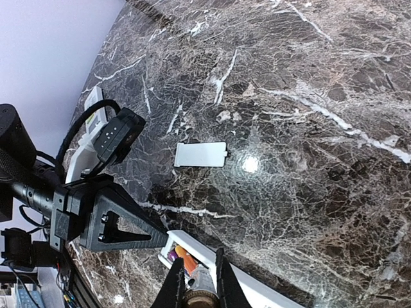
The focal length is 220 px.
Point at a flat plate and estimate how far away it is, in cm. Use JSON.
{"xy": [200, 154], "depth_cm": 22.4}
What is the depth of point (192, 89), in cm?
25.6
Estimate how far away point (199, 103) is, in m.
0.243
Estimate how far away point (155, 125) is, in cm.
28.4
